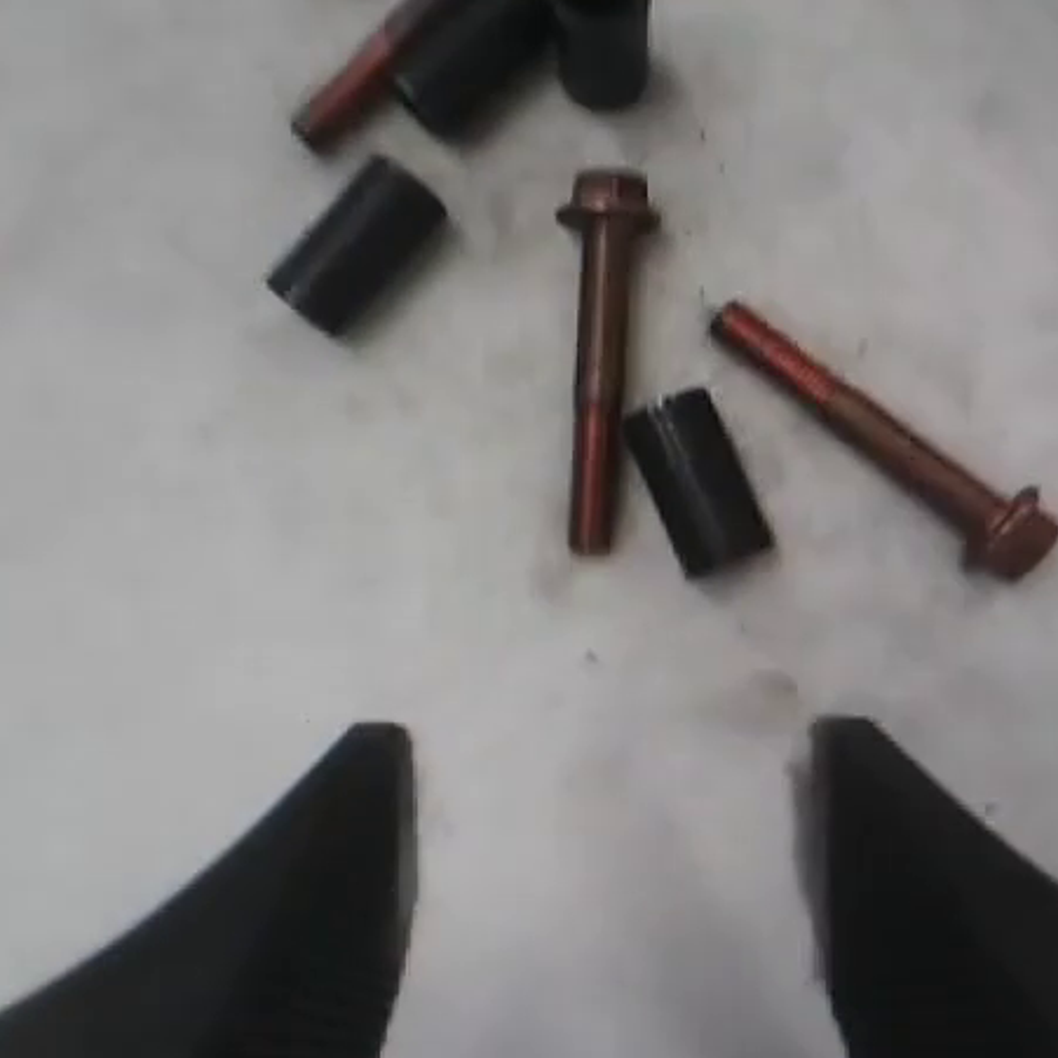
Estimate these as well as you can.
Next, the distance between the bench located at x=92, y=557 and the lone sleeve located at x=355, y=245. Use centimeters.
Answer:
approx. 7.8 cm
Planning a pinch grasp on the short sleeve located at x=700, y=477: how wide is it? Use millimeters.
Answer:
approx. 17 mm
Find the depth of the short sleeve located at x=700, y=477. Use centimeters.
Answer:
approx. 20.9 cm
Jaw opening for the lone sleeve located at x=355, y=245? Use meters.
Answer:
approx. 0.018 m
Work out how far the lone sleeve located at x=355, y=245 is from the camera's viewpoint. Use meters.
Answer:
approx. 0.212 m
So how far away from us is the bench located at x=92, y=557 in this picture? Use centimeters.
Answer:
approx. 22.0 cm
